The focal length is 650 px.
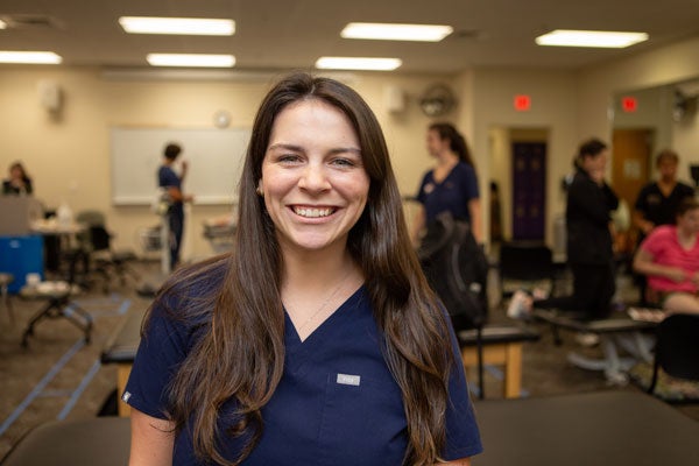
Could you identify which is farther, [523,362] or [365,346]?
[523,362]

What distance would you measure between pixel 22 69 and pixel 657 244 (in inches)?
342

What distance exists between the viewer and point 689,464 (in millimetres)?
1441

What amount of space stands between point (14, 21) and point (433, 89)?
5.90 metres

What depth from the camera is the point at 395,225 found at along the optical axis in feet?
4.00

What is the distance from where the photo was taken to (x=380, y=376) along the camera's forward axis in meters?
1.11

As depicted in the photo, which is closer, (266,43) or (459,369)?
(459,369)

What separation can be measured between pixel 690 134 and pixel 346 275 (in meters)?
7.35

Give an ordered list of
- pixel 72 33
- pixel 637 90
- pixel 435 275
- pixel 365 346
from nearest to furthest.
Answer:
pixel 365 346 < pixel 435 275 < pixel 72 33 < pixel 637 90

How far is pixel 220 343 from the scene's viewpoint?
1083mm

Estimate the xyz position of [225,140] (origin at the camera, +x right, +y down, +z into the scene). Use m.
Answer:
(-1.89, -1.41, 9.86)

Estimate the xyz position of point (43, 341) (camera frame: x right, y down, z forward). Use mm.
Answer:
(-2421, 862, 5133)

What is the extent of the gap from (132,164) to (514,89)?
579 centimetres

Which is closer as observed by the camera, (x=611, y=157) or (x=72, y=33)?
(x=72, y=33)

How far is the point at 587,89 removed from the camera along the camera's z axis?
959cm

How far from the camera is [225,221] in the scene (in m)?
7.23

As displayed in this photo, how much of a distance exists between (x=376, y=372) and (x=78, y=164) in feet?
30.8

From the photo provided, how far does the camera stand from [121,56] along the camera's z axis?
8555 millimetres

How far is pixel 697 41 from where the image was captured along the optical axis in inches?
286

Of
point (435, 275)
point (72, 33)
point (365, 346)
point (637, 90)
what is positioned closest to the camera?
point (365, 346)

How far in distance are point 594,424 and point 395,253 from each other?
0.85 meters

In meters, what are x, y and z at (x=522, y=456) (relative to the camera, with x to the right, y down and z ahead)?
(0.40, 0.51, 1.49)

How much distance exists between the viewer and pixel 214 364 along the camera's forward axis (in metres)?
1.07
